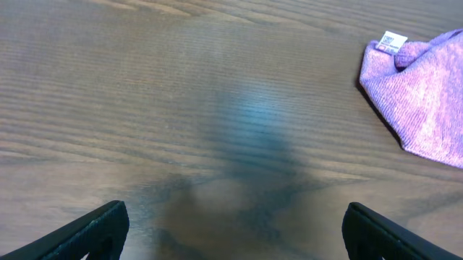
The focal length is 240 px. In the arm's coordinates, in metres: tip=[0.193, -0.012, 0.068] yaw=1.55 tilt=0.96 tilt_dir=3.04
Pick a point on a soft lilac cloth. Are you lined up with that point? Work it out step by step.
Soft lilac cloth: at (410, 80)
Spot straight below the gripper: (217, 232)
Offset right in the image ≈ 0.180 m
Offset up in the image ≈ 0.138 m
Image right, in the arm's axes = (cos(yaw), sin(yaw)) = (cos(1.55), sin(1.55)) = (0.021, 1.000)
Image up, in the arm's axes = (-sin(yaw), cos(yaw)) = (-1.000, 0.021)
Move = offset right × image right + offset up × image up = 0.180 × (0.021, 1.000) + 0.138 × (-1.000, 0.021) = (-0.134, 0.183) m
New position = tip + move = (0.193, -0.012) + (-0.134, 0.183) = (0.059, 0.171) m
Distance to move = √((-0.134)² + 0.183²) = 0.227 m
Lined up (within 0.02 m)? 0.227 ≥ 0.02, so no
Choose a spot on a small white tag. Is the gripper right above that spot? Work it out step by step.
Small white tag: at (393, 40)
Spot straight below the gripper: (217, 232)
Offset right in the image ≈ 0.188 m
Offset up in the image ≈ 0.201 m
Image right, in the arm's axes = (cos(yaw), sin(yaw)) = (cos(1.55), sin(1.55)) = (0.021, 1.000)
Image up, in the arm's axes = (-sin(yaw), cos(yaw)) = (-1.000, 0.021)
Move = offset right × image right + offset up × image up = 0.188 × (0.021, 1.000) + 0.201 × (-1.000, 0.021) = (-0.197, 0.192) m
New position = tip + move = (0.193, -0.012) + (-0.197, 0.192) = (-0.004, 0.180) m
Distance to move = √((-0.197)² + 0.192²) = 0.275 m
Lined up (within 0.02 m)? 0.275 ≥ 0.02, so no
